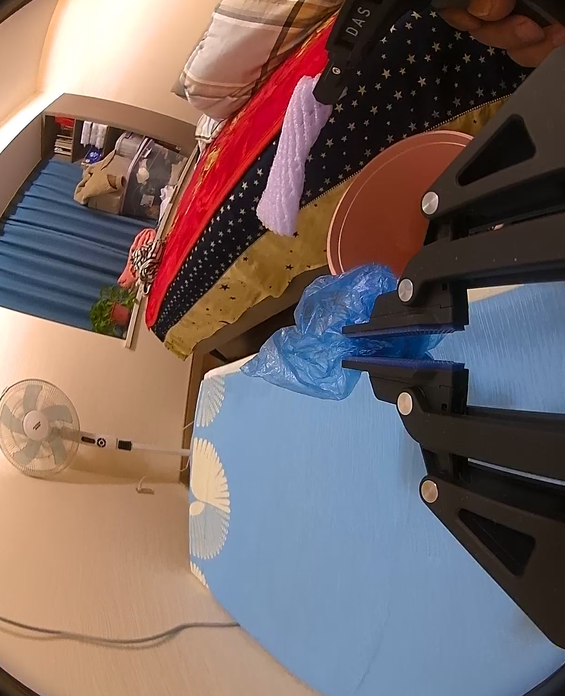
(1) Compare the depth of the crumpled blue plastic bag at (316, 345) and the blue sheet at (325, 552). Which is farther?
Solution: The blue sheet is more distant.
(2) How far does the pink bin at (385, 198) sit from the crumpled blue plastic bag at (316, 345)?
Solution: 13.5 in or so.
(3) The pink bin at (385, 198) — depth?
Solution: Depth: 14.1 in.
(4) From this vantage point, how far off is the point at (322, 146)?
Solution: The camera is 12.4 in from the point at (322, 146).
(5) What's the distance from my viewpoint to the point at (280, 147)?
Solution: The point at (280, 147) sits about 7.1 in away.
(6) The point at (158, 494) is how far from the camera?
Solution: About 43.8 in.
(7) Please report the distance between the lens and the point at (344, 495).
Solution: Somewhere near 9.5 in.
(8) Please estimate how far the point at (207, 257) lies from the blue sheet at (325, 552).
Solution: Close to 22.8 in.
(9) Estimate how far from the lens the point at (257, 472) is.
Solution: Around 14.7 in.
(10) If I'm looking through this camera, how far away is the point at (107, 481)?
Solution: Looks like 43.3 in.
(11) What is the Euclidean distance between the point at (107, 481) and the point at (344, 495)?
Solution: roughly 54.0 in
